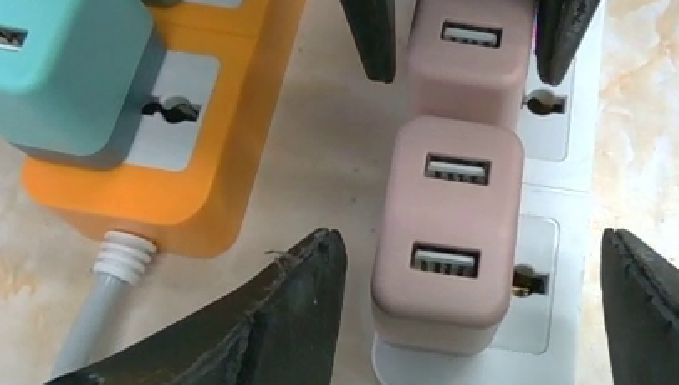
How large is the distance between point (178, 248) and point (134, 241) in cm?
1.2

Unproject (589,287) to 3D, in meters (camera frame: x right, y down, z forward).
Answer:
(0.072, 0.027, 0.201)

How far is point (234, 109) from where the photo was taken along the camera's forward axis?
19.8cm

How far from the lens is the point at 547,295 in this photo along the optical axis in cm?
17.2

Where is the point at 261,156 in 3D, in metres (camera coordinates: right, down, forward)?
(-0.022, -0.011, 0.225)

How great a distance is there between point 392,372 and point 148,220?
71 millimetres

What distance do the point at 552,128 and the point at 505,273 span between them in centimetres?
7.0

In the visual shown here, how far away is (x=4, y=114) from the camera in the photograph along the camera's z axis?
6.58 inches

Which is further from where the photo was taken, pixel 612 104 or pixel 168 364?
pixel 612 104

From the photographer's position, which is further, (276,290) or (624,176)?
(624,176)

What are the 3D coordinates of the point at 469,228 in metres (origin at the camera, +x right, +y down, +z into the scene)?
(0.024, 0.007, 0.131)

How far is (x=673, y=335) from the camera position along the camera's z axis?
3.47 inches

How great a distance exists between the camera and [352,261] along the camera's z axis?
21.2 cm

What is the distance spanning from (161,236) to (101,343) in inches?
1.37

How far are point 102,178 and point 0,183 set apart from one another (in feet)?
0.180

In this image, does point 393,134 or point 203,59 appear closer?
point 203,59

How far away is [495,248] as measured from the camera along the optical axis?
130 mm

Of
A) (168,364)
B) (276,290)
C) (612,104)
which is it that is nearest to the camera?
(168,364)

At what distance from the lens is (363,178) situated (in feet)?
0.721

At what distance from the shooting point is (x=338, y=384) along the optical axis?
0.662 ft

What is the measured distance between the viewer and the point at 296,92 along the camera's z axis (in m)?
0.231

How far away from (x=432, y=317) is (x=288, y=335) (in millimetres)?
30

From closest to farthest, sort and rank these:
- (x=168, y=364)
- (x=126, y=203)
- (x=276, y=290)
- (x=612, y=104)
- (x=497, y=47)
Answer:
(x=168, y=364) < (x=276, y=290) < (x=497, y=47) < (x=126, y=203) < (x=612, y=104)
